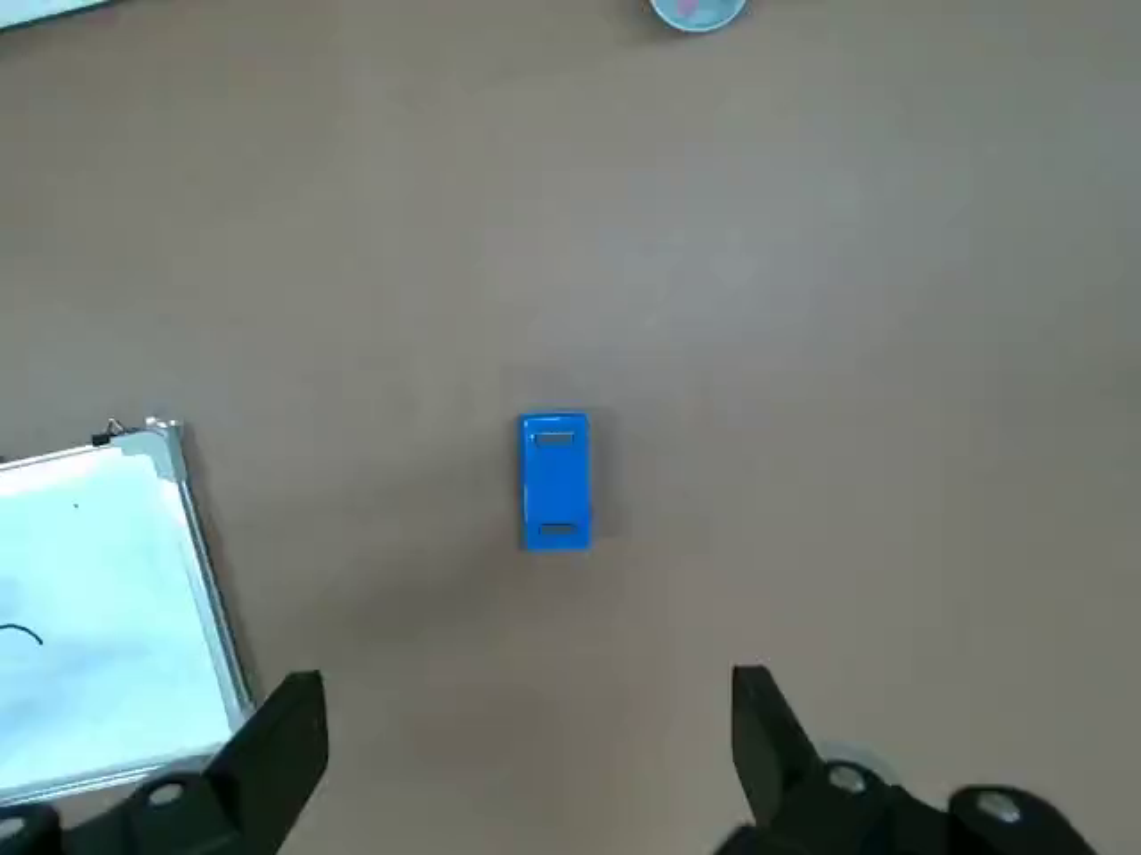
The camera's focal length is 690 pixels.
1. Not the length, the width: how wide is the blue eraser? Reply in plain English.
About 0.053 m across.
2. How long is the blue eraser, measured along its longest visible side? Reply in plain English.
Estimated 0.109 m.
